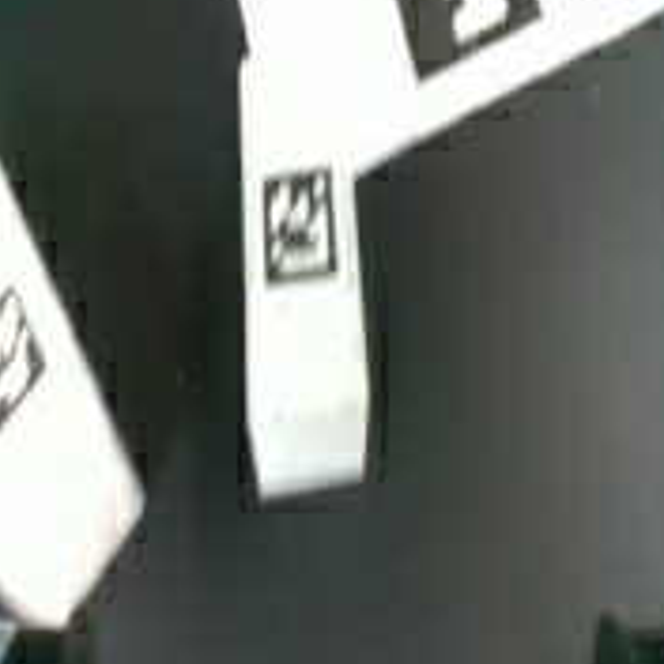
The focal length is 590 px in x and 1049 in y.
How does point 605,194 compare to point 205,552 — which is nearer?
point 205,552

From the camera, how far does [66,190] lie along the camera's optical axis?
0.661 feet

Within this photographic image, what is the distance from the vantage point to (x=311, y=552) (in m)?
0.168

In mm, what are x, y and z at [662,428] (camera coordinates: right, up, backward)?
(95, -16, -177)

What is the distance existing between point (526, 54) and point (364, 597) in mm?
122

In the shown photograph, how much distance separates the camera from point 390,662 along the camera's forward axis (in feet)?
0.526

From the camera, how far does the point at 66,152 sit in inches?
8.09

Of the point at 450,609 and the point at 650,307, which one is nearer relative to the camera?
the point at 450,609

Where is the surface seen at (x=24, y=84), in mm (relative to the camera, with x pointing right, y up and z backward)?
(-112, 50, -213)

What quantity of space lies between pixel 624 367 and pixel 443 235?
5.7cm

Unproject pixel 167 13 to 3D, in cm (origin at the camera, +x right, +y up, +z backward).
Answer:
(-6.1, 6.7, -22.1)

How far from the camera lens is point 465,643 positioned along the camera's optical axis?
0.161 meters

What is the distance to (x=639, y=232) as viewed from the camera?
19.4cm

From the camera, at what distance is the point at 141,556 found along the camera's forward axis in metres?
0.168

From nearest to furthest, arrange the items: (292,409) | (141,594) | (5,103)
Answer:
(292,409), (141,594), (5,103)

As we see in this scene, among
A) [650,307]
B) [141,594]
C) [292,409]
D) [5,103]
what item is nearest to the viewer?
[292,409]

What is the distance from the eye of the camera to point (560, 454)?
6.89 inches

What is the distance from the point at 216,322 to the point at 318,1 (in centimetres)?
8.1

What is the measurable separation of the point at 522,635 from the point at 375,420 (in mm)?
52

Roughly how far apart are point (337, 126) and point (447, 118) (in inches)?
2.13

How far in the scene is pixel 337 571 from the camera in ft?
0.548

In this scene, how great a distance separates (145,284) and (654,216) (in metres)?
0.163

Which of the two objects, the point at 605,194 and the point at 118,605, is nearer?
the point at 118,605
